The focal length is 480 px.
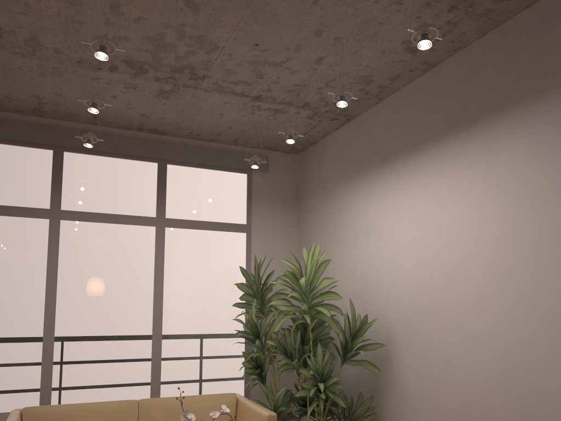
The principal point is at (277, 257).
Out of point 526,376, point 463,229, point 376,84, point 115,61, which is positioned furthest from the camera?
point 376,84

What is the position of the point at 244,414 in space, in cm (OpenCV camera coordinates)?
(-26, 126, 387)

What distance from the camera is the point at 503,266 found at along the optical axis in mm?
3041

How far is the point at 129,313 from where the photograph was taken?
4928mm

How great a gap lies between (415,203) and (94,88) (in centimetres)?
285

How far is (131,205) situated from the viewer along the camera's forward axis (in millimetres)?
5032

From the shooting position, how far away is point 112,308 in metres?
4.87

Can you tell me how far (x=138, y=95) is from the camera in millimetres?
4248

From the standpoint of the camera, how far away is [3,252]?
14.8 feet

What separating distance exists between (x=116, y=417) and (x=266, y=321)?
163 cm

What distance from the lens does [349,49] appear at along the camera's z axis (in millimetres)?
3452

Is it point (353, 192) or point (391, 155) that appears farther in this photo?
point (353, 192)

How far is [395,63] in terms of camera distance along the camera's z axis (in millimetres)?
3659

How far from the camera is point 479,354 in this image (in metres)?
3.18

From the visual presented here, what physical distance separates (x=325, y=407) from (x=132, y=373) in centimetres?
199

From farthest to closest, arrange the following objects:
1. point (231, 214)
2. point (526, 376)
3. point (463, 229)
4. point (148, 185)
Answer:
point (231, 214), point (148, 185), point (463, 229), point (526, 376)

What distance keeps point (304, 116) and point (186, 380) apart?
2.96 m

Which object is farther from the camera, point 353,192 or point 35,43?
point 353,192

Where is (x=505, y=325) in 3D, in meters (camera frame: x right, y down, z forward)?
(1.42, 0.43, 3.01)

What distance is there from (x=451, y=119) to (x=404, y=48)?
613mm

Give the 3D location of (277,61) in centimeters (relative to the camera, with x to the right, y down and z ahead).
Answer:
(0, -147, 363)

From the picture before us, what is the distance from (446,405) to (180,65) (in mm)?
3197

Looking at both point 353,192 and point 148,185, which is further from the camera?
point 148,185
